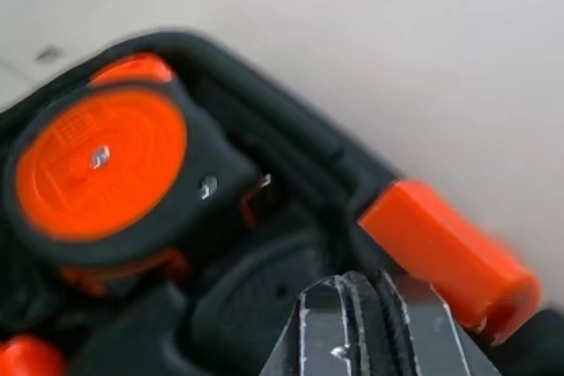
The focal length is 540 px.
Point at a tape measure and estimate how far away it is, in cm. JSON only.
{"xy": [128, 183], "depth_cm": 13.4}
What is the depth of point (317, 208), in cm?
13.0
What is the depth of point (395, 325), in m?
0.074
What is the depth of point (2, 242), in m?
0.145
